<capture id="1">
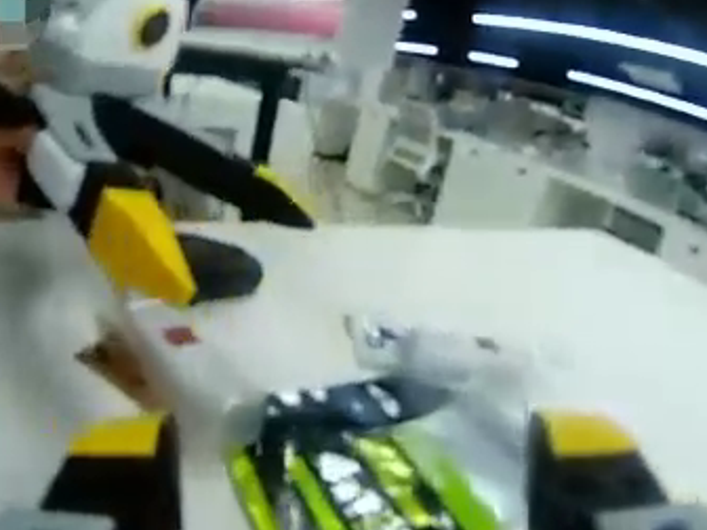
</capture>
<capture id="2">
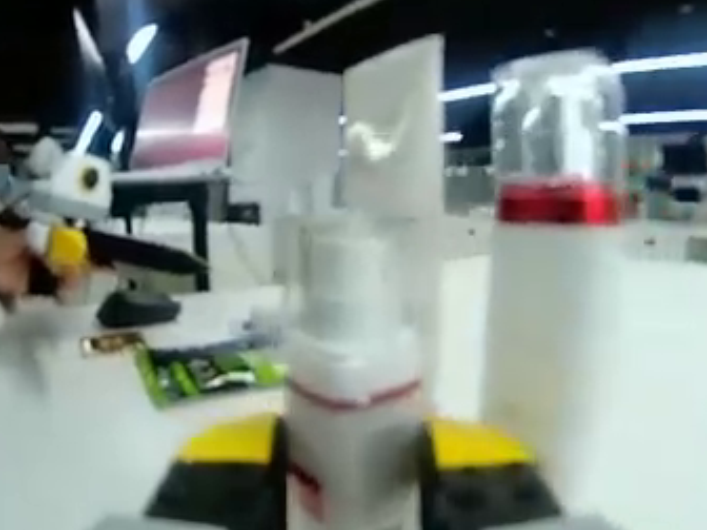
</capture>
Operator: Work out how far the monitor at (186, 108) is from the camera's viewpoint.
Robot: 792 mm
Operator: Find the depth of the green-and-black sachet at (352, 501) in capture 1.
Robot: 166 mm
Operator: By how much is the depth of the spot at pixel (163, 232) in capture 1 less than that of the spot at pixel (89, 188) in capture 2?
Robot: 221 mm
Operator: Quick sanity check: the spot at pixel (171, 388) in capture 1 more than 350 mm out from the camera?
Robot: No
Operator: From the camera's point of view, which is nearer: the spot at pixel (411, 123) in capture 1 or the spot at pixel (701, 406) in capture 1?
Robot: The spot at pixel (701, 406) in capture 1
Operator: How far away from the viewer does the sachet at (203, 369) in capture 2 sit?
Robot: 322 mm
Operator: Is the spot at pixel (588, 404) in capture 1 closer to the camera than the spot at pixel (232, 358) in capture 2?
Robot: Yes
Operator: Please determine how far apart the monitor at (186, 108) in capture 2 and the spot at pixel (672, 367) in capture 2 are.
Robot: 874 mm
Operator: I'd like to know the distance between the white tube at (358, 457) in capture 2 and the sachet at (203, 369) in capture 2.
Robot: 252 mm
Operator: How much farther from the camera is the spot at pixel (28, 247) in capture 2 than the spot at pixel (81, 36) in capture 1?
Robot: 171 mm
